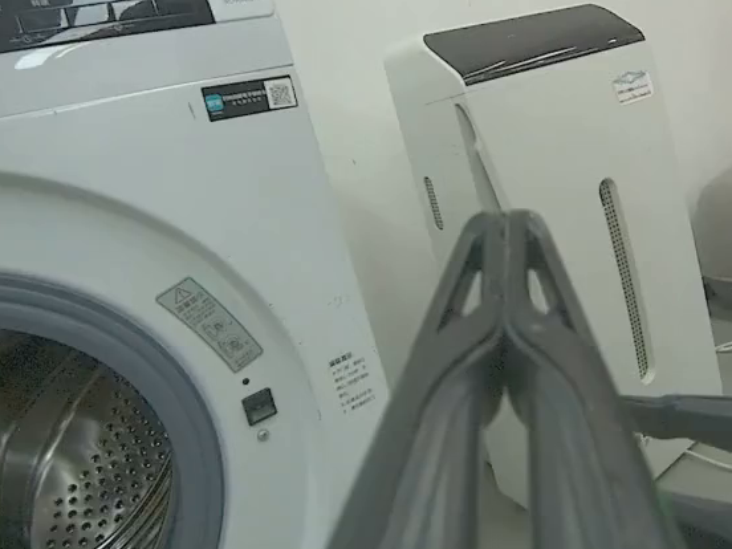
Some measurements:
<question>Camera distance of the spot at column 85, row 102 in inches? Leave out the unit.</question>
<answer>17.6</answer>
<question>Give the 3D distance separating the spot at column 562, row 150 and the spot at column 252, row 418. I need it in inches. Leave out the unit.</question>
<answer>21.6</answer>
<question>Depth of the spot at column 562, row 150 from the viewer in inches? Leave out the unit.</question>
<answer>33.7</answer>
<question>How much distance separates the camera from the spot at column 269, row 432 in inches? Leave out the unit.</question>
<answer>21.1</answer>
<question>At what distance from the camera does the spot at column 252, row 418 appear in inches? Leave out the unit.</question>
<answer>20.9</answer>
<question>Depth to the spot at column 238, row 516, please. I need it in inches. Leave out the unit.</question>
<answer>21.1</answer>
